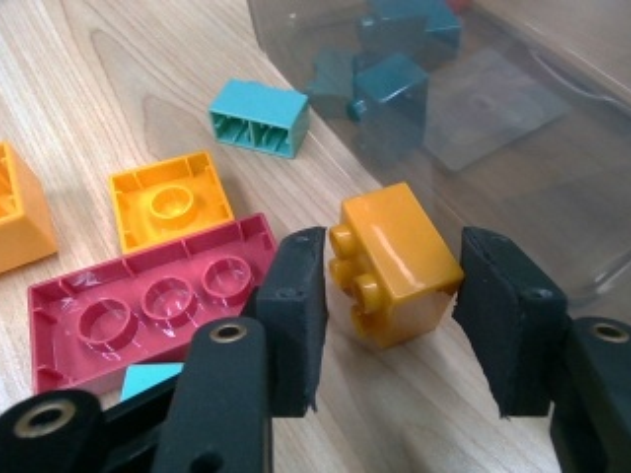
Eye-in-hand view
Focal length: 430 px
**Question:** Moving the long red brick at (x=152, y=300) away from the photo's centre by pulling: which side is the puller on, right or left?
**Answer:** left

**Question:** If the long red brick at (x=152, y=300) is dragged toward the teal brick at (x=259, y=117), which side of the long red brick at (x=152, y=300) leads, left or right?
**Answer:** right

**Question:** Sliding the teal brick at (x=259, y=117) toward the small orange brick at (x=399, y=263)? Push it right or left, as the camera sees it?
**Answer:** right

